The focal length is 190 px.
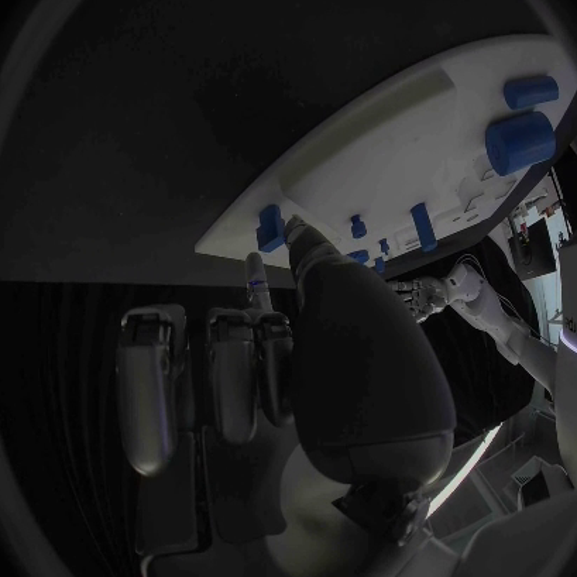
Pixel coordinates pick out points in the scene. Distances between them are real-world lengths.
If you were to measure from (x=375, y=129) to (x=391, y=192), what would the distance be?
65 mm

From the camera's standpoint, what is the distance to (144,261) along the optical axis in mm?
176

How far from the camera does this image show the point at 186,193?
117 millimetres

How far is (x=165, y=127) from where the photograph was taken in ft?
0.234

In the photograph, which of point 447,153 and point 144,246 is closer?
point 447,153

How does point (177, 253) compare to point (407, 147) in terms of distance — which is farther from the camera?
point (177, 253)

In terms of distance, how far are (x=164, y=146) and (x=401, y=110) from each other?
123 mm

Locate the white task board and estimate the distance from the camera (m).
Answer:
(374, 143), 0.083 m

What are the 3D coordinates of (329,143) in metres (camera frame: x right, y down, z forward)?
(0.022, -0.063, 0.090)

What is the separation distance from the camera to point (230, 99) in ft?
0.232

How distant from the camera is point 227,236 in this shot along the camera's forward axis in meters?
0.169

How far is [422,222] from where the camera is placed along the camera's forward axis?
5.91 inches

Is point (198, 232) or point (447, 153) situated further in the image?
point (198, 232)

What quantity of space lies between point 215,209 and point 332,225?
0.326ft

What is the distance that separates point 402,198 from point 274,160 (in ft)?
0.362

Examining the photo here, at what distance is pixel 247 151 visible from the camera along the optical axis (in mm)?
102

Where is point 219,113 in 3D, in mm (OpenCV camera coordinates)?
(-35, -69, 76)

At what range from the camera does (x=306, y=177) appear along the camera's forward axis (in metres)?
0.101
